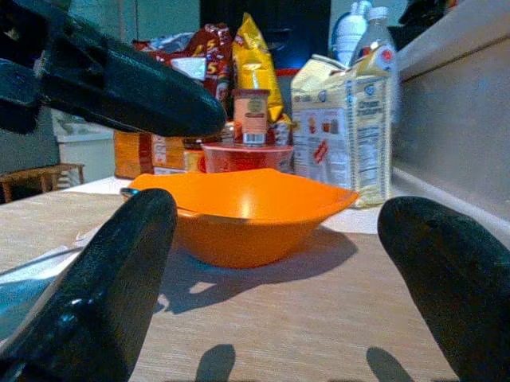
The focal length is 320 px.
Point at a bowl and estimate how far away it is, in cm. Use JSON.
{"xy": [224, 158], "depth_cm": 40.9}
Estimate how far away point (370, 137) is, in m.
0.431
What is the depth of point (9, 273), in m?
0.244
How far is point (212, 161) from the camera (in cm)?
42.5
